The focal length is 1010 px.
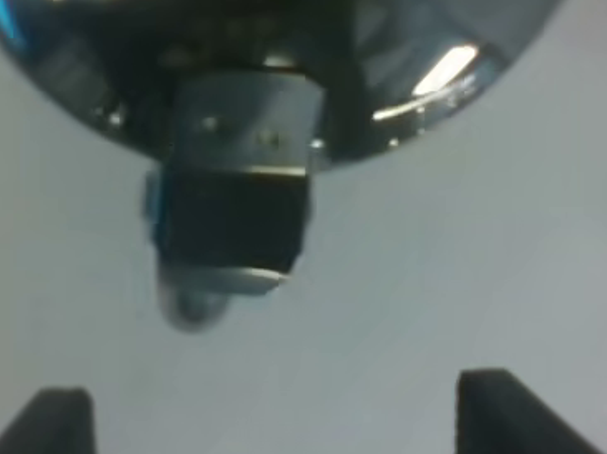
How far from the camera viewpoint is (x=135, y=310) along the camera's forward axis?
0.223m

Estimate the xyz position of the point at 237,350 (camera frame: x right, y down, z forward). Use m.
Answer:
(-0.015, 0.028, 0.234)

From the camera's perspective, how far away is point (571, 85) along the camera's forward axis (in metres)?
0.228

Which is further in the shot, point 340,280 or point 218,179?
point 340,280

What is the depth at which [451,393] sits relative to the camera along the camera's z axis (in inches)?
10.03

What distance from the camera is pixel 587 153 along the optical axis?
237 millimetres

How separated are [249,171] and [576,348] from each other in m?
0.171

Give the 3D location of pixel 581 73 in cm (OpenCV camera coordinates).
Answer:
(6.1, -3.4, 22.7)

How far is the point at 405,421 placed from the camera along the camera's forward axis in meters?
0.255

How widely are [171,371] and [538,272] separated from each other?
0.294 ft

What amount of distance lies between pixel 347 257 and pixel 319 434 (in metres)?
0.048

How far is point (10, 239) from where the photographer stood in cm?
20.8

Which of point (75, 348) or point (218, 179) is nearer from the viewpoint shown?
point (218, 179)

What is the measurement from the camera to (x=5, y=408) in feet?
0.741

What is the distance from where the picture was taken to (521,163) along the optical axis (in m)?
0.233

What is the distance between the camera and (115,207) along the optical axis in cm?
21.1

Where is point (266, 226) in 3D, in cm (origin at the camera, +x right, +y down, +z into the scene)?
(-0.4, 0.0, 11.0)

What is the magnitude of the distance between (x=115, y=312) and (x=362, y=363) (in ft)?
0.201

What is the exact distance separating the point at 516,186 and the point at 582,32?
0.037 meters
